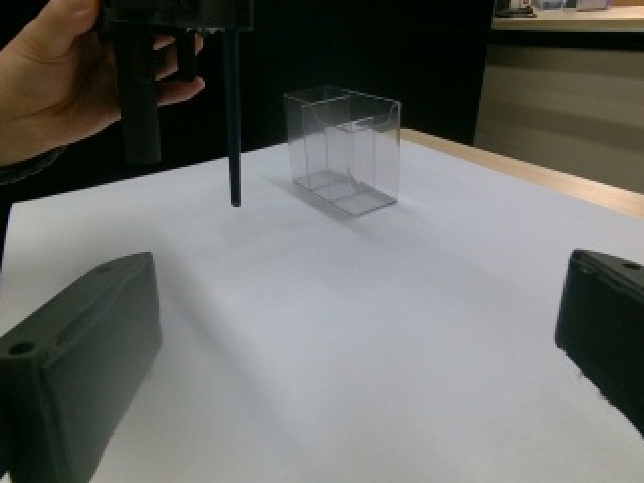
At what distance from the camera does the surface at (x=153, y=377) appear?
Options: 8.4 centimetres | 14.8 centimetres | 26.1 centimetres | 4.7 centimetres
-> 26.1 centimetres
Depth reading at the surface at (x=254, y=296)?
Options: 21.8 centimetres | 32.5 centimetres
-> 32.5 centimetres
If I'm looking through this camera, how far away is the surface at (x=554, y=210)?
Options: 86.9 centimetres | 40.6 centimetres
-> 40.6 centimetres
Where along the depth axis is the surface at (x=341, y=170), counting from the camera?
Options: 18.8 centimetres | 41.3 centimetres
-> 41.3 centimetres
